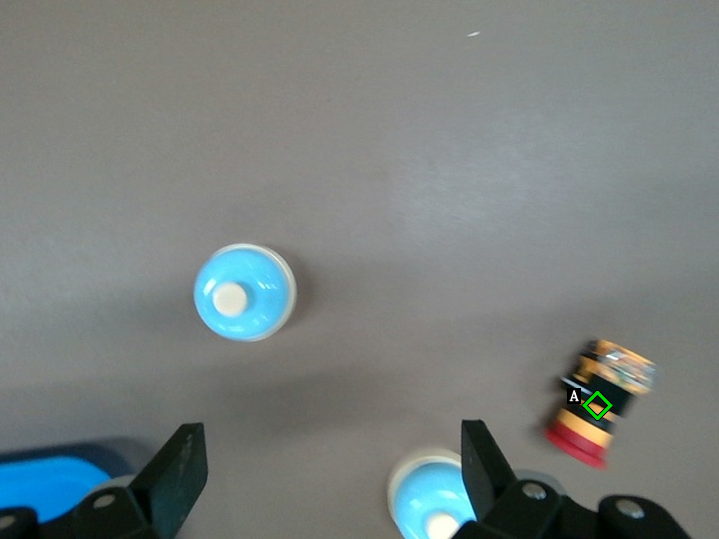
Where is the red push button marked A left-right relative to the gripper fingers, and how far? Right 6.2 in
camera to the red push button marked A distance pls Roughly 10.6 in
